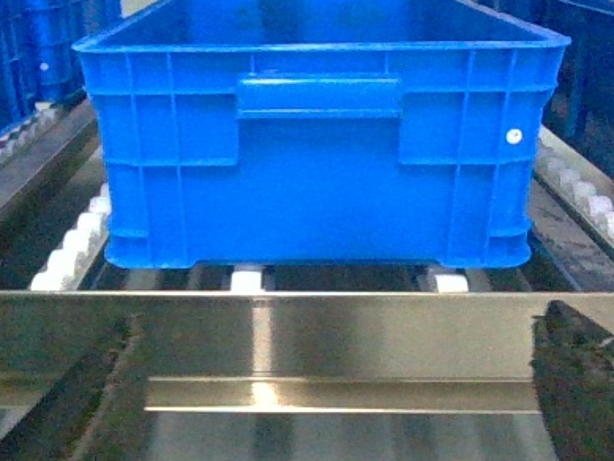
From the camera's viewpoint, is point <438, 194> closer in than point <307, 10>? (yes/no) Yes
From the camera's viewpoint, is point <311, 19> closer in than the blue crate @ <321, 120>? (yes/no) No
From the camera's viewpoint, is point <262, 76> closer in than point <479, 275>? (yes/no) Yes
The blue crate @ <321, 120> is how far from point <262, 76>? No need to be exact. Approximately 5 centimeters
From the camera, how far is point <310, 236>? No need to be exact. Approximately 45 centimeters
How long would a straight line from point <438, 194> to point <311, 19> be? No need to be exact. Approximately 44 centimeters
